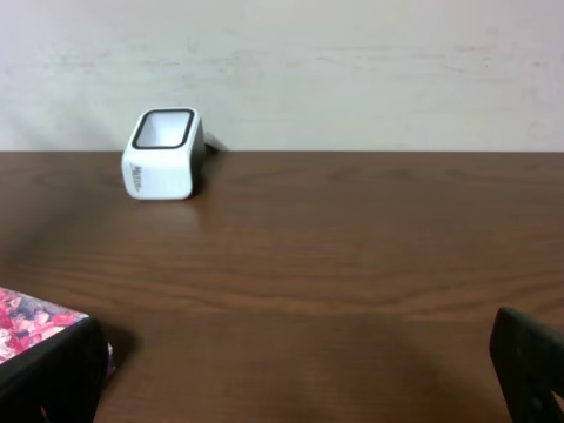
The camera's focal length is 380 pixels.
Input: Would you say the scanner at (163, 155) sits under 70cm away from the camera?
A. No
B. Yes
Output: B
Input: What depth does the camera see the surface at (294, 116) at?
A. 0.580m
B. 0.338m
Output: A
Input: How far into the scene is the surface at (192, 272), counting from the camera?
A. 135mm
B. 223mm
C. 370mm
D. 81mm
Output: C
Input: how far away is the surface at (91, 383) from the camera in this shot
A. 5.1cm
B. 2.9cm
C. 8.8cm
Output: C
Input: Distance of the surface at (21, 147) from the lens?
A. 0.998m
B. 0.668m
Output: B
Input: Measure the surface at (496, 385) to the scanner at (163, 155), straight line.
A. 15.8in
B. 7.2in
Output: A
